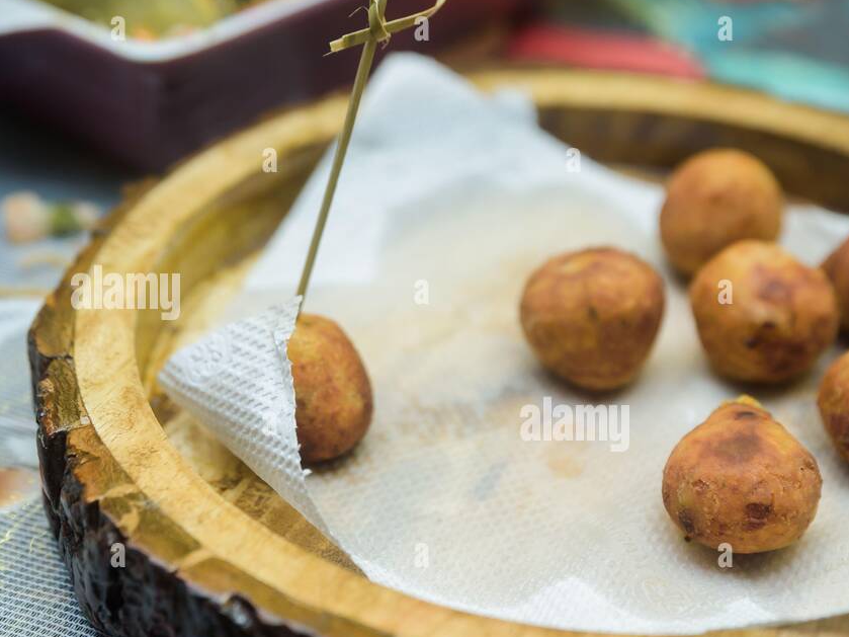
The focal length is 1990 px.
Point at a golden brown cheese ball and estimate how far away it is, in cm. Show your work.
Location: (741, 481)
Endpoints: (667, 460), (817, 502)
Size in pixels = √((817 - 667)² + (502 - 460)²) = 156 px
True size ≈ 3.7 cm
Depth = focal length × true size / size in pixels = 1990 × 3.7 / 156 = 47.2 cm
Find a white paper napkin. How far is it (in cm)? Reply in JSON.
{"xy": [483, 384], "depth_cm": 54.1}
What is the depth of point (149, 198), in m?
0.553
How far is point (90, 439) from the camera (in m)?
0.465
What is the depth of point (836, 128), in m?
0.616
